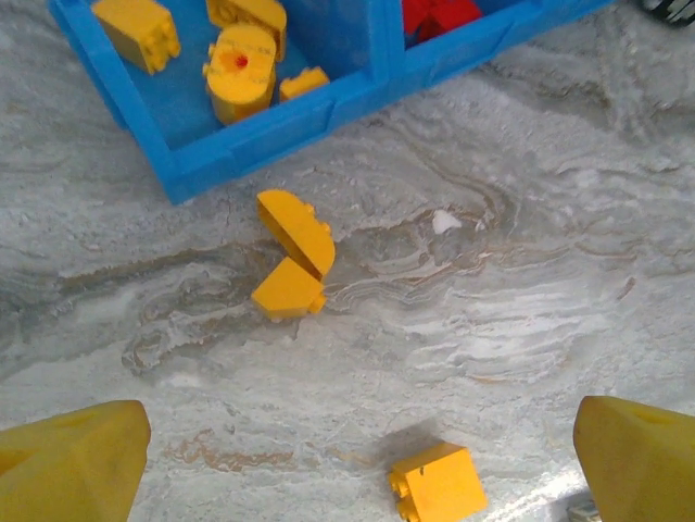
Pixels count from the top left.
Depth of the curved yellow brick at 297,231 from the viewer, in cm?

25.4cm.

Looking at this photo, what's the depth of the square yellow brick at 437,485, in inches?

8.9in.

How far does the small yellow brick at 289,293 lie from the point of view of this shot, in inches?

9.6in.

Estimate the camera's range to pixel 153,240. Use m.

0.270m.

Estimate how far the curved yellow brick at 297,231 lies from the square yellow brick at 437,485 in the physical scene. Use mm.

161mm.

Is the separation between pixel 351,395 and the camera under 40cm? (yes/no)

Yes.

